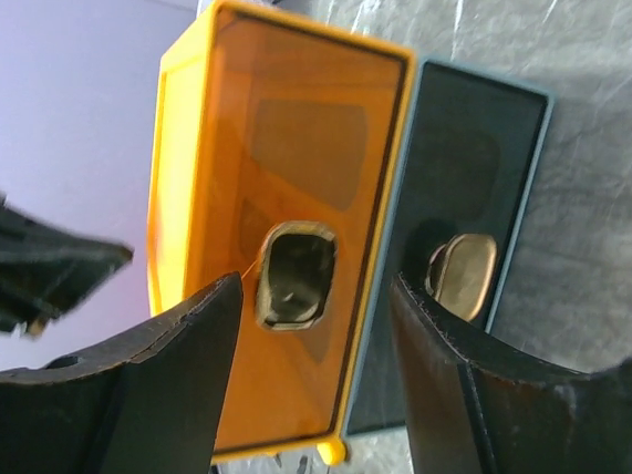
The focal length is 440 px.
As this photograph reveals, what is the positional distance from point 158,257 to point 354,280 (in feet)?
0.536

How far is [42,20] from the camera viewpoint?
657 mm

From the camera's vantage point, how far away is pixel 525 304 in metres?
0.195

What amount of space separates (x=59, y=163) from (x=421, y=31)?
2.184 feet

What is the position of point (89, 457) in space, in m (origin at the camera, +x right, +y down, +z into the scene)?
(-0.032, 0.031, 0.063)

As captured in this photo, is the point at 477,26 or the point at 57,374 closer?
the point at 57,374

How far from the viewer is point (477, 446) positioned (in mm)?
60

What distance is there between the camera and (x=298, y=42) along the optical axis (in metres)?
0.126

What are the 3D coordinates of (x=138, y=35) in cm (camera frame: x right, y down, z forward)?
(-28.9, -32.8, 70.7)

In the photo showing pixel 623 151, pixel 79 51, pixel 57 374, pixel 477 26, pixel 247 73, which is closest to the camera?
pixel 57 374

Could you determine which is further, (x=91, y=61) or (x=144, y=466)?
(x=91, y=61)

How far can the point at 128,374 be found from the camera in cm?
7.0

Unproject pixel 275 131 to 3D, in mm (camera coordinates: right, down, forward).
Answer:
(-12, -32, 132)

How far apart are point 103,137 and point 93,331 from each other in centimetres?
36.3

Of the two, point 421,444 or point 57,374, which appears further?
point 421,444

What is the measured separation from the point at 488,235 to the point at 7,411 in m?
0.168

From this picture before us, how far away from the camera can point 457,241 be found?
6.64 inches

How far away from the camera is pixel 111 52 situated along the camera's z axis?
0.700m

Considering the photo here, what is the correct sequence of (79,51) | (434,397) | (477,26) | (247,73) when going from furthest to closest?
(79,51)
(477,26)
(247,73)
(434,397)

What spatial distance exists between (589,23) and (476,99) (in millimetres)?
66

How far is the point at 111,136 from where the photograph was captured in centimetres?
73.9

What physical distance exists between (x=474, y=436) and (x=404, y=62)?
116 millimetres

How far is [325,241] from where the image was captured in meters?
0.148
